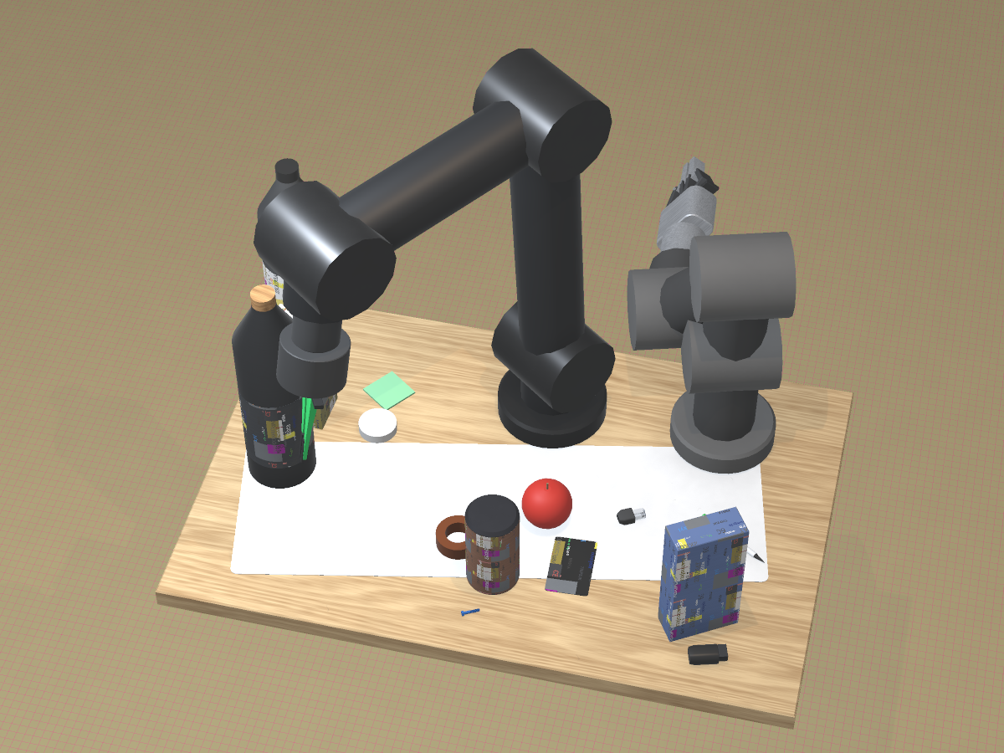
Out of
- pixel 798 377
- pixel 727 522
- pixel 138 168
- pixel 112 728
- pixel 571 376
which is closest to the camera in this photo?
pixel 727 522

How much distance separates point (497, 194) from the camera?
4.365 metres

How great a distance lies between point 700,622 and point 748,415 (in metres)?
0.303

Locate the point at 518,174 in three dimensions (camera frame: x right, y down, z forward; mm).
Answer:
(19, -234, 2592)

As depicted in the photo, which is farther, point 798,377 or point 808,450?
point 798,377

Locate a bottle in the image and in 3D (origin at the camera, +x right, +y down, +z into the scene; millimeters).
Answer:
(267, 397), at (-287, 26, 2736)

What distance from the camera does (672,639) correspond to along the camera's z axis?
106.19 inches

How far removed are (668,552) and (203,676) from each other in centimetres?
122.6

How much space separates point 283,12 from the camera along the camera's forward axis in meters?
4.750

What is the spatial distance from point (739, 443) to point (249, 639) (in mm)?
1112

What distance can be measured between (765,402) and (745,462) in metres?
0.096

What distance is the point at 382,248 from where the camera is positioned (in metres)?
2.440

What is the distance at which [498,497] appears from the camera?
8.843 feet

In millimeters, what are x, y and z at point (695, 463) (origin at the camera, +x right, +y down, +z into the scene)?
(249, 113, 2877)

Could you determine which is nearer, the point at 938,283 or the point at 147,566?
the point at 147,566

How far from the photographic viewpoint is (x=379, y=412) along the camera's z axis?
9.630ft

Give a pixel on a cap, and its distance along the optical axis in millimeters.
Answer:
(377, 425), 2919 millimeters

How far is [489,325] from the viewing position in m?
4.124

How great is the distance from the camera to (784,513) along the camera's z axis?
111.63 inches
